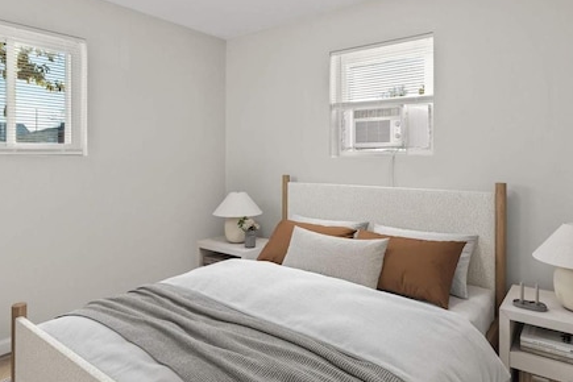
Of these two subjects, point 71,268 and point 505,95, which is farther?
point 71,268

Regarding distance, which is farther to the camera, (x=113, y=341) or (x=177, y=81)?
(x=177, y=81)

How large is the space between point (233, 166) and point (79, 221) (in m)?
1.50

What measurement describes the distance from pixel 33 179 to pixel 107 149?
1.86ft

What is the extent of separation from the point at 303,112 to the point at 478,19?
1.55m

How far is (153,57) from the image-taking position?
350 centimetres

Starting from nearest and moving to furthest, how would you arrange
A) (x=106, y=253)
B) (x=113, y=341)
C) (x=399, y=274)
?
1. (x=113, y=341)
2. (x=399, y=274)
3. (x=106, y=253)

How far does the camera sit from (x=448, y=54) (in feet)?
8.91

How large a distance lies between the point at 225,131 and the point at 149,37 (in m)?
1.16

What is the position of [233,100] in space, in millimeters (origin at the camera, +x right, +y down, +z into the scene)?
(-533, -928, 4083)

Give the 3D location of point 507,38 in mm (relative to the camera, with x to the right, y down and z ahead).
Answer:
(1420, -976, 2470)

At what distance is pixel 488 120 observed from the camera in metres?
2.59

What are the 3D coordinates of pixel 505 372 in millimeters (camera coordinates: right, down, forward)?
(983, 806, 1852)

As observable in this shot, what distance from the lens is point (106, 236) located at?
3.32 metres

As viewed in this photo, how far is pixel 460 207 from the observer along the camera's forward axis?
263 cm

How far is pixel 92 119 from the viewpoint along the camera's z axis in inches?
124

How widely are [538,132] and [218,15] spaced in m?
2.63

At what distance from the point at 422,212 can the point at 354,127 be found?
902 millimetres

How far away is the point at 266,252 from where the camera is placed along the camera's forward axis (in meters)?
2.93

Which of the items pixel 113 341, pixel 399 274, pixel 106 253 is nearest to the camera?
pixel 113 341

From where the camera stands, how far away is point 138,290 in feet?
7.38

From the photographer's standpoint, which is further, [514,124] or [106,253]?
[106,253]

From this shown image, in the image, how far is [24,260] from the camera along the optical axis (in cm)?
288
